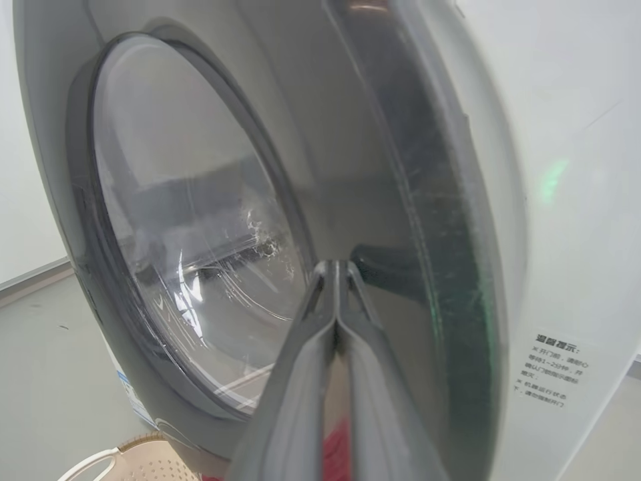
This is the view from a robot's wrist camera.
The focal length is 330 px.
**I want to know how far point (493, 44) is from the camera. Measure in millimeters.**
116 millimeters

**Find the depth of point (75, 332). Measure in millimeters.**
746 millimeters

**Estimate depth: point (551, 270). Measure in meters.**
0.135 meters

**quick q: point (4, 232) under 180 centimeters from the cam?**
yes

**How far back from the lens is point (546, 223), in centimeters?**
13.0 centimeters

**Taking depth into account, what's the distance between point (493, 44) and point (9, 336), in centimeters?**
101.6 centimeters

